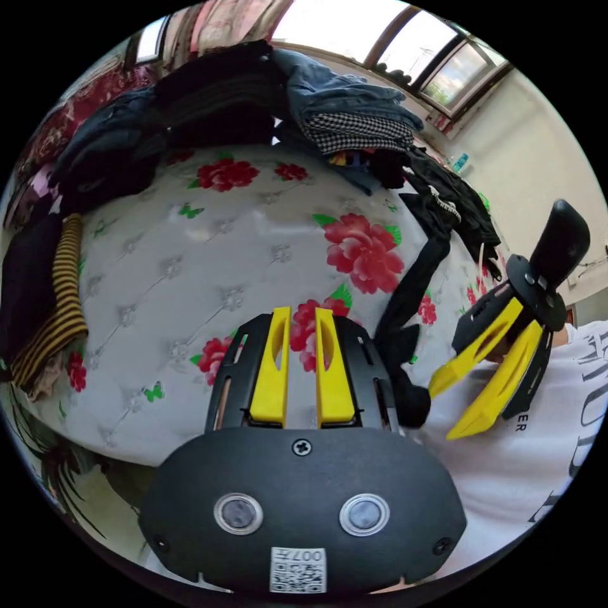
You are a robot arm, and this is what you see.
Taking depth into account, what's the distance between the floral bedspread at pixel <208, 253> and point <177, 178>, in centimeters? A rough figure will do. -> 23 centimeters
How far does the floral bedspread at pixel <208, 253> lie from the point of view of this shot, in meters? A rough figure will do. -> 0.25 meters
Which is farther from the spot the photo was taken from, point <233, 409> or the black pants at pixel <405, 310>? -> the black pants at pixel <405, 310>
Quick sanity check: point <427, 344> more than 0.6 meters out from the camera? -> nope
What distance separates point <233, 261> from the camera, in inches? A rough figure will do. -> 10 inches
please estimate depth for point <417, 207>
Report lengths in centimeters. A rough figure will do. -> 43 centimeters
